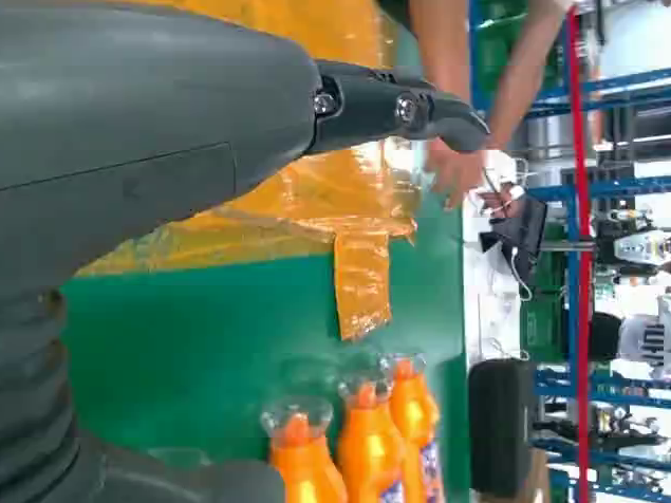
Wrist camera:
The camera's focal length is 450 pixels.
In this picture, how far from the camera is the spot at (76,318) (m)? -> around 0.292m
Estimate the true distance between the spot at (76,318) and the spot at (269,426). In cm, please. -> around 18.6cm
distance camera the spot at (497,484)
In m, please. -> around 0.833m
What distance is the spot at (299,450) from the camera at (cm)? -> around 38.7cm
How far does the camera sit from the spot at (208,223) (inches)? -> around 14.8in
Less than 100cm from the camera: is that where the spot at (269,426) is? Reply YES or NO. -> YES
